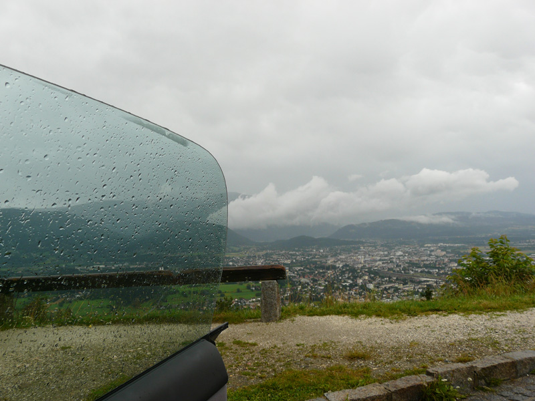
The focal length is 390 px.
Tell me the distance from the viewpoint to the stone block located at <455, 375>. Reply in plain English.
It's roughly 3.4 m from the lens.
